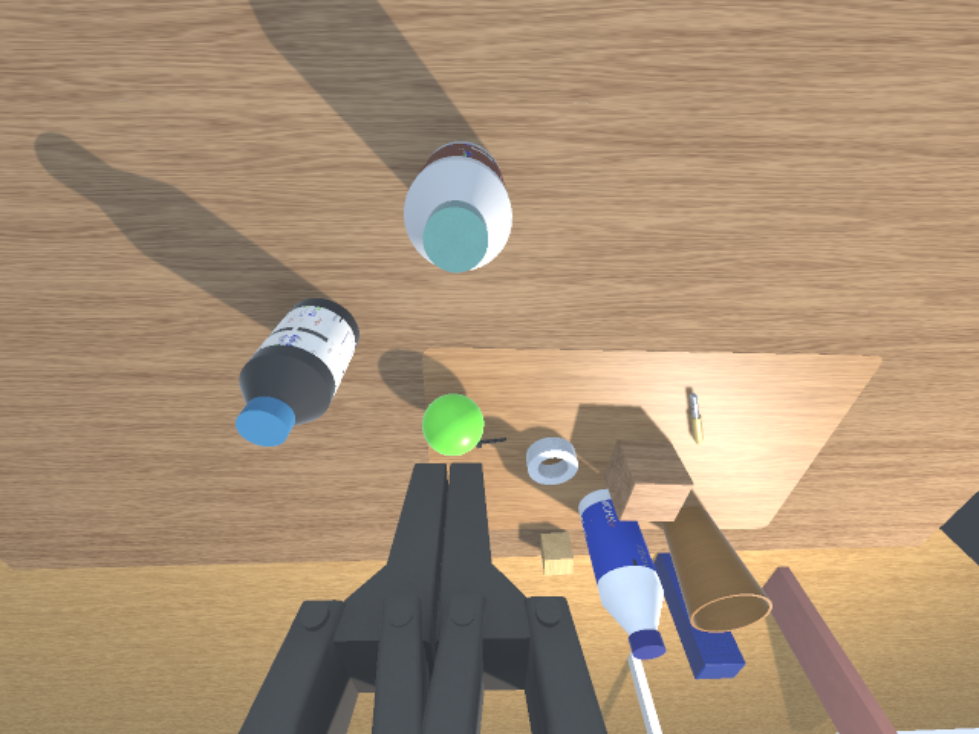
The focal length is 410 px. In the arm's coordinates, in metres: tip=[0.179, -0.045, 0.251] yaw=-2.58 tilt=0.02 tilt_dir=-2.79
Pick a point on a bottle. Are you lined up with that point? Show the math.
Bottle: at (458, 220)
Where the gripper would land: (466, 234)
Error right in the image ≈ 0.001 m
Error up in the image ≈ 0.042 m
Image right, in the arm's axes = (cos(yaw), sin(yaw)) = (cos(-2.58), sin(-2.58)) = (-0.846, -0.533)
Image up, in the arm's axes = (-sin(yaw), cos(yaw)) = (0.533, -0.846)
Move = error right * image right + error up * image up = 0.001 * (-0.846, -0.533) + 0.042 * (0.533, -0.846) = (0.022, -0.036) m
New position = tip + move = (0.179, -0.045) + (0.022, -0.036) = (0.201, -0.081) m
Length of the move = sqrt(0.022^2 + (-0.036)^2) = 0.042 m
Lined up (within 0.02 m)? 0.042 >= 0.02, so no
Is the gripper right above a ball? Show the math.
Ball: at (453, 424)
Where the gripper would land: (466, 234)
Error right in the image ≈ -0.015 m
Error up in the image ≈ -0.145 m
Image right, in the arm's axes = (cos(yaw), sin(yaw)) = (cos(-2.58), sin(-2.58)) = (-0.846, -0.533)
Image up, in the arm's axes = (-sin(yaw), cos(yaw)) = (0.533, -0.846)
Move = error right * image right + error up * image up = -0.015 * (-0.846, -0.533) + (-0.145) * (0.533, -0.846) = (-0.065, 0.131) m
New position = tip + move = (0.179, -0.045) + (-0.065, 0.131) = (0.114, 0.086) m
Length of the move = sqrt((-0.065)^2 + 0.131^2) = 0.146 m
Lined up (within 0.02 m)? 0.146 >= 0.02, so no
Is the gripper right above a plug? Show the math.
Plug: at (696, 419)
Where the gripper would land: (466, 234)
Error right in the image ≈ 0.225 m
Error up in the image ≈ -0.183 m
Image right, in the arm's axes = (cos(yaw), sin(yaw)) = (cos(-2.58), sin(-2.58)) = (-0.846, -0.533)
Image up, in the arm's axes = (-sin(yaw), cos(yaw)) = (0.533, -0.846)
Move = error right * image right + error up * image up = 0.225 * (-0.846, -0.533) + (-0.183) * (0.533, -0.846) = (-0.288, 0.035) m
New position = tip + move = (0.179, -0.045) + (-0.288, 0.035) = (-0.109, -0.010) m
Length of the move = sqrt((-0.288)^2 + 0.035^2) = 0.290 m
Lined up (within 0.02 m)? 0.290 >= 0.02, so no
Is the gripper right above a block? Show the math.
Block: at (647, 480)
Where the gripper would land: (466, 234)
Error right in the image ≈ 0.167 m
Error up in the image ≈ -0.217 m
Image right, in the arm's axes = (cos(yaw), sin(yaw)) = (cos(-2.58), sin(-2.58)) = (-0.846, -0.533)
Image up, in the arm's axes = (-sin(yaw), cos(yaw)) = (0.533, -0.846)
Move = error right * image right + error up * image up = 0.167 * (-0.846, -0.533) + (-0.217) * (0.533, -0.846) = (-0.257, 0.095) m
New position = tip + move = (0.179, -0.045) + (-0.257, 0.095) = (-0.078, 0.050) m
Length of the move = sqrt((-0.257)^2 + 0.095^2) = 0.274 m
Lined up (within 0.02 m)? 0.274 >= 0.02, so no
